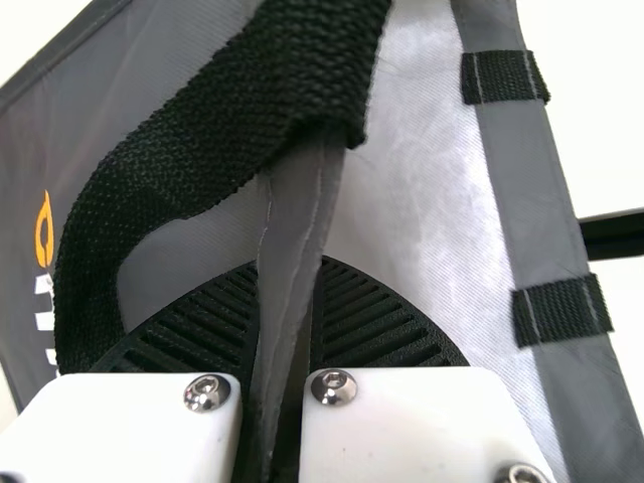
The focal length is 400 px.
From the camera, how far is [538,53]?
376 mm

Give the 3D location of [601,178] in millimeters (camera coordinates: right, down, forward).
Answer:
(255, -57, 358)

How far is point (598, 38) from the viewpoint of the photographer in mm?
338

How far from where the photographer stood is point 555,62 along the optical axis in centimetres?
36.6

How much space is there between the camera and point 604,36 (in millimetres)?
333

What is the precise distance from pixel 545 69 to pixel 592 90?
4.7cm

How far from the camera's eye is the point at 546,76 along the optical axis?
14.75 inches

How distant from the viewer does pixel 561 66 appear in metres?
0.363

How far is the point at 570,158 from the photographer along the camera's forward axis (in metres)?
0.375

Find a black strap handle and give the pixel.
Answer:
[201, 131]

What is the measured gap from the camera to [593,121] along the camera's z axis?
35.3 centimetres

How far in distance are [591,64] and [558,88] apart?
30 millimetres

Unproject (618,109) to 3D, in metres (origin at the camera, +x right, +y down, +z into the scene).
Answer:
(0.254, -0.113, 0.337)
